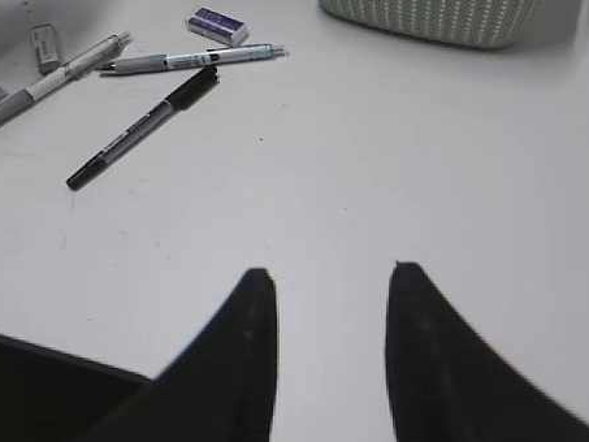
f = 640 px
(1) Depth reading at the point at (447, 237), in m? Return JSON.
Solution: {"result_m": 0.388}
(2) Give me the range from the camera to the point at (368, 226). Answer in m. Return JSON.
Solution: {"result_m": 0.398}
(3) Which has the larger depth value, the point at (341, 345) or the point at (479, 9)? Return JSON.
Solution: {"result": "point at (479, 9)"}
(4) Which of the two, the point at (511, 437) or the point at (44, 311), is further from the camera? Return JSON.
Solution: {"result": "point at (44, 311)"}
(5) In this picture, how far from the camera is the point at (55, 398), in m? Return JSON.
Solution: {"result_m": 1.131}
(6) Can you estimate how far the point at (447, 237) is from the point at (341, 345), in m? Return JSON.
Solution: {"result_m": 0.095}
